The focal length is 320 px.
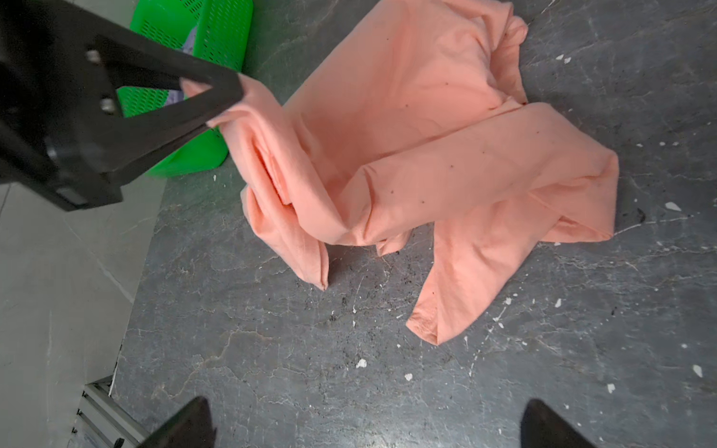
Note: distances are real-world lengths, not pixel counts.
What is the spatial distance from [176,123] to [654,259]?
31.8 centimetres

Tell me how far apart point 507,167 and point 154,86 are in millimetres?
236

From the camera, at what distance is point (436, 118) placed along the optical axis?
0.306 metres

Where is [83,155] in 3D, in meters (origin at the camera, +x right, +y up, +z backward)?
(-0.114, 0.027, -0.137)

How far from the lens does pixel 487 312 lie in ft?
0.893

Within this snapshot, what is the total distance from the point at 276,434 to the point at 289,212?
258 millimetres

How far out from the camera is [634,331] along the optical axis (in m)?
0.220

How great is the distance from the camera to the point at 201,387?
0.440 meters

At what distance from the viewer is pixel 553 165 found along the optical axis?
0.773 feet

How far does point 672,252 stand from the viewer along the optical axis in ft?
0.718

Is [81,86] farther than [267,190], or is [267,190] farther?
[267,190]

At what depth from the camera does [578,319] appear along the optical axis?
0.781ft

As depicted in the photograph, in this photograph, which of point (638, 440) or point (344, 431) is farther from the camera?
point (344, 431)

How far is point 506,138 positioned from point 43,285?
2.389 ft

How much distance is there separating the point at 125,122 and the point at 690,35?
38.6cm

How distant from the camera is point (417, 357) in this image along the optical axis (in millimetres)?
295

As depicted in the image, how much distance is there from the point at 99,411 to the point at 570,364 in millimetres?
715

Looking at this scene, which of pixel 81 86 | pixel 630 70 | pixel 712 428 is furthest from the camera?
pixel 630 70

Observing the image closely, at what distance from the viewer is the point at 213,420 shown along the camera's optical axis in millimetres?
414

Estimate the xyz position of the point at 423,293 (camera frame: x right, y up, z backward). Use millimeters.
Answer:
(62, -63, -303)

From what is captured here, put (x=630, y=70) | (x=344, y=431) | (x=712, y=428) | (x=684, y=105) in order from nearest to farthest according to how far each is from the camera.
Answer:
(x=712, y=428), (x=684, y=105), (x=630, y=70), (x=344, y=431)

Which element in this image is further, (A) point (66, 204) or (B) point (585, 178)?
(B) point (585, 178)

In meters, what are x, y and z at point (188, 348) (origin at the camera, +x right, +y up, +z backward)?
(-0.248, -0.171, -0.473)
